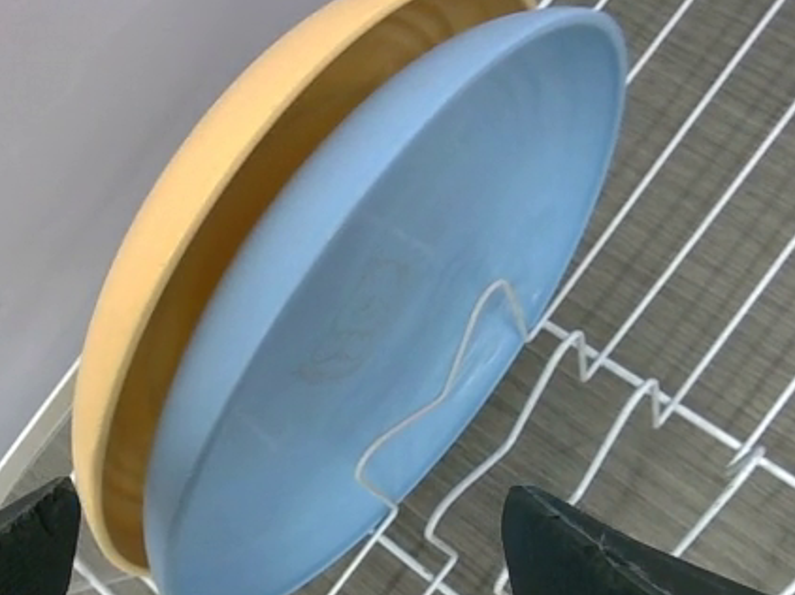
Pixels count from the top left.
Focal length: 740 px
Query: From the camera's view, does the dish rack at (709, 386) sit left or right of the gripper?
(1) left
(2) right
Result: (2)
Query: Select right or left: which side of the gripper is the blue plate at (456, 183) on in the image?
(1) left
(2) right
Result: (2)
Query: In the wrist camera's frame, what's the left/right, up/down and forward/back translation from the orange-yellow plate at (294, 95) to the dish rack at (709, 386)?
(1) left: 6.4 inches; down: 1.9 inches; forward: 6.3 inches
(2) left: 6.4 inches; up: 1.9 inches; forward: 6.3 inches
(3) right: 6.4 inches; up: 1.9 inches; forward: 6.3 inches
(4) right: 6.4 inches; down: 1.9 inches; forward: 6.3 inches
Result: (4)
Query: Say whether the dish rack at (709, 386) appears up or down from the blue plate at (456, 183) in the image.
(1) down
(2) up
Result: (1)
